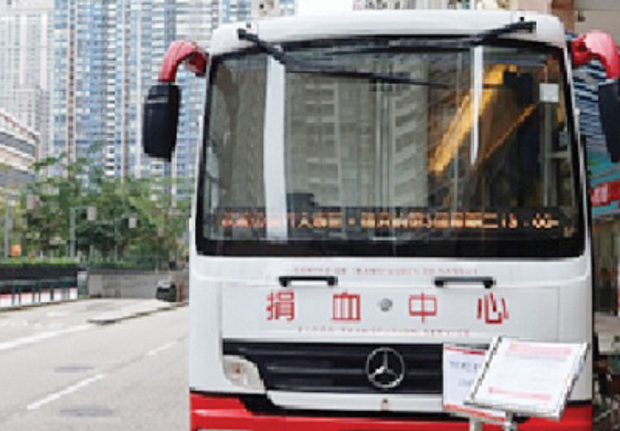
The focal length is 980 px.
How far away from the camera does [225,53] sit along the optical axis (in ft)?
20.5

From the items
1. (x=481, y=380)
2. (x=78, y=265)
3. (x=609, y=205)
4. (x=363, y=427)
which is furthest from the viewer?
(x=78, y=265)

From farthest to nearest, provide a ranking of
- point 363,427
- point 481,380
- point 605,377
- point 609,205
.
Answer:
point 609,205 → point 605,377 → point 363,427 → point 481,380

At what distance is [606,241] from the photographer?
1256 inches

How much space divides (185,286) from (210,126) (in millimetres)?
52492

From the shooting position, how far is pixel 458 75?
5989 mm

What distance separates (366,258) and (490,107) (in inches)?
46.7

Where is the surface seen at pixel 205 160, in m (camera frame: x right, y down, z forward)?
(-0.66, -0.35, 6.14)

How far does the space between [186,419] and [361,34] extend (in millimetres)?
6771

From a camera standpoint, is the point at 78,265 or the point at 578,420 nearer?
the point at 578,420

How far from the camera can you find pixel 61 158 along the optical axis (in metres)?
66.9

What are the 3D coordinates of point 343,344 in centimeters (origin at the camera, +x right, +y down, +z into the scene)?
(19, 74, 566)

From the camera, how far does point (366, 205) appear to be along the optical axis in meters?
5.80

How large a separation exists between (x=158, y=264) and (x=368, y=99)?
214 feet

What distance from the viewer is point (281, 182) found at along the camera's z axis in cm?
588

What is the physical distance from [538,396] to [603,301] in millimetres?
29304

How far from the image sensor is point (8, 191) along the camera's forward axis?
7752 cm

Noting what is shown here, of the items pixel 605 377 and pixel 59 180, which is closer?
pixel 605 377

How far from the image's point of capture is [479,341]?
5605mm

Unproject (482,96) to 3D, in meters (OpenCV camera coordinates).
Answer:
(1.03, -0.71, 5.95)

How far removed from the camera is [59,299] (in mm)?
44335

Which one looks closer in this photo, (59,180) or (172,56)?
(172,56)

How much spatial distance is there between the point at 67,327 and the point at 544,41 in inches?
955
